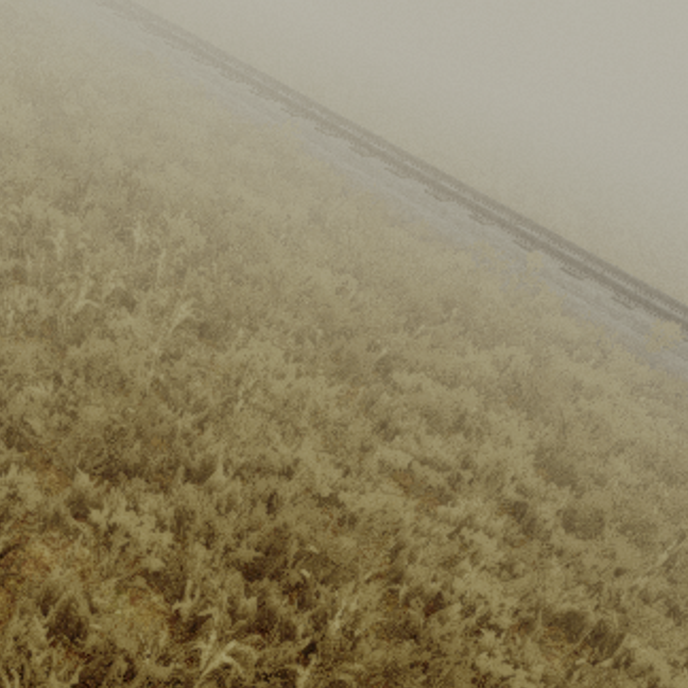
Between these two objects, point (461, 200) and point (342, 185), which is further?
point (461, 200)

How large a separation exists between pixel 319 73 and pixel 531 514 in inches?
1024

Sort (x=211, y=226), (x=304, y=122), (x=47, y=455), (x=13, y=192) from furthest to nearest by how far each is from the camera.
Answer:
(x=304, y=122), (x=211, y=226), (x=13, y=192), (x=47, y=455)

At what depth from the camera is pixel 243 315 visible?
7.16m

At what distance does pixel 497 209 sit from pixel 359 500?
12.9 metres

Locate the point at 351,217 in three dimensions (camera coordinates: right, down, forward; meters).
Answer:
(0.01, -2.03, 11.79)

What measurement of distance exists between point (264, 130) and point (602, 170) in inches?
1290

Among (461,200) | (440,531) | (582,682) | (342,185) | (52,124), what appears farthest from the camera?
(461,200)

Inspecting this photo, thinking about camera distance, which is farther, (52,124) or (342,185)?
(342,185)

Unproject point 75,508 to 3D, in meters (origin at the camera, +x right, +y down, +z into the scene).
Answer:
(-1.82, 1.11, 4.25)

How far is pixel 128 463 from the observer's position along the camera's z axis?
4.73m

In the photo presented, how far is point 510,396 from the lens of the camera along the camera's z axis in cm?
970

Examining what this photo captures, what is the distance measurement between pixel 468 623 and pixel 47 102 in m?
10.0

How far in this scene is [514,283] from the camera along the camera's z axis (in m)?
12.8

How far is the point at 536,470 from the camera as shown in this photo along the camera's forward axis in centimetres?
792

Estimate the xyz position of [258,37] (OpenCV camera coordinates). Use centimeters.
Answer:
(-413, -1345, 3170)

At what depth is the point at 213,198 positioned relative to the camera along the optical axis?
10485 millimetres

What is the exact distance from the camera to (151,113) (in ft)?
41.1

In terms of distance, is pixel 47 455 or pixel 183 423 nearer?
pixel 47 455
